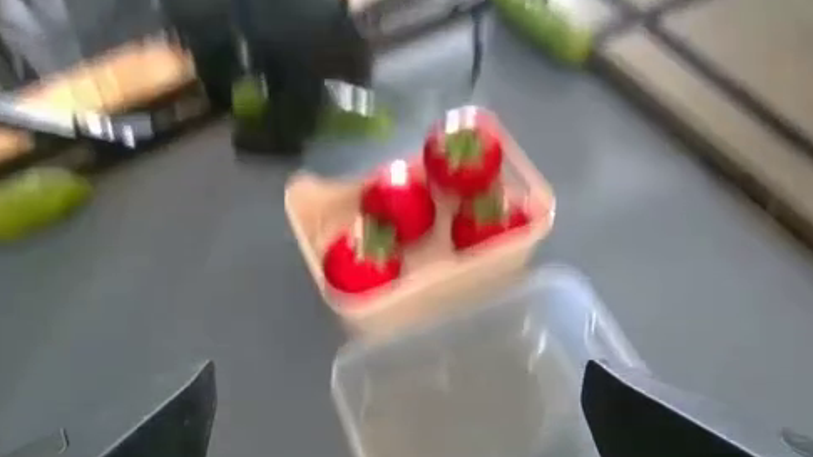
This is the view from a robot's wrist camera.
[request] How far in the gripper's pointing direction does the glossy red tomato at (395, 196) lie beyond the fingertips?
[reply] 378 millimeters
